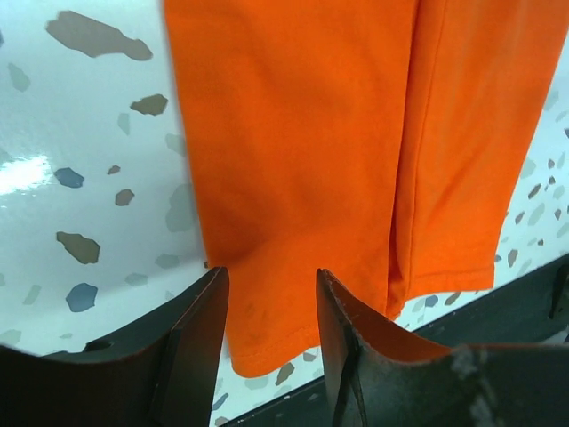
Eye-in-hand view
right of the claw: the orange cloth near 360,129? Return a boolean. -> True
Estimate the camera's range to the orange cloth near 360,129. I need it in cm. Just the number. -> 16.8
